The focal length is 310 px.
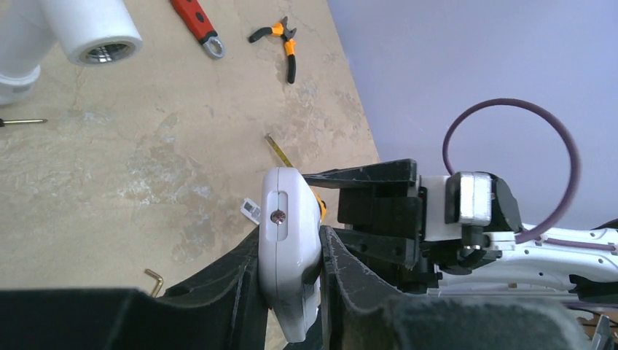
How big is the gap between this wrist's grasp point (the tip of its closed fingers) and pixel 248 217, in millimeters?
287

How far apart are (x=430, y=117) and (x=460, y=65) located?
133mm

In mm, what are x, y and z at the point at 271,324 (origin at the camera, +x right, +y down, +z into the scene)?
(-57, 196, 417)

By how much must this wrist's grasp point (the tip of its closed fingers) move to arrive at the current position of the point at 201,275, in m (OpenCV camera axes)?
(-0.022, 0.002, -0.064)

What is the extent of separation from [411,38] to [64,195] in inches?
29.26

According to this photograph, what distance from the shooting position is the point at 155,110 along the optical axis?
35.0 cm

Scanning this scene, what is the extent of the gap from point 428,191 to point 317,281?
0.201m

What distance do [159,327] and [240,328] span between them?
0.122 feet

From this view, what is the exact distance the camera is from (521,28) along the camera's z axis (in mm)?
633

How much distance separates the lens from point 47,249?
250 millimetres

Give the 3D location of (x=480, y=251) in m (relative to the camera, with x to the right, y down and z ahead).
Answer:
(0.134, 0.059, 0.250)

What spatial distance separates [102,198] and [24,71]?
0.119 m

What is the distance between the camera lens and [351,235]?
289mm

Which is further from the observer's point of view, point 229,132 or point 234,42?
point 234,42

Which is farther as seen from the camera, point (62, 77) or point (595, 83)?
point (595, 83)

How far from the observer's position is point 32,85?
233mm

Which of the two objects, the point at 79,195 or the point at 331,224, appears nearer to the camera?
the point at 79,195

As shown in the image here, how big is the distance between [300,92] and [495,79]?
1.435 feet

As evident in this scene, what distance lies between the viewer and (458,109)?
0.746 m

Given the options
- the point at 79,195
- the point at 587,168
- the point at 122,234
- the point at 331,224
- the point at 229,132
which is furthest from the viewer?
the point at 587,168

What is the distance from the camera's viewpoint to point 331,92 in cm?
68.5

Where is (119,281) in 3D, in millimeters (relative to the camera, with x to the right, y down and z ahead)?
(-179, 96, 286)

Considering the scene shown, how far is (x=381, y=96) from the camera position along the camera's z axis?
823 mm

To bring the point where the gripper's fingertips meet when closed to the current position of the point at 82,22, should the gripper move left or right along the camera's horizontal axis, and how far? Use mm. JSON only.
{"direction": "left", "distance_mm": 105}

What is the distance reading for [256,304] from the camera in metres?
0.097

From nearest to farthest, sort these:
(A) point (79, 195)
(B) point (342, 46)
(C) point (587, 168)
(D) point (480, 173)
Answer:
(D) point (480, 173) → (A) point (79, 195) → (C) point (587, 168) → (B) point (342, 46)

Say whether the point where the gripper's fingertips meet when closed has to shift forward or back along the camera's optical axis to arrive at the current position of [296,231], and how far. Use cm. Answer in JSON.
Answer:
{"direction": "back", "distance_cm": 4.5}
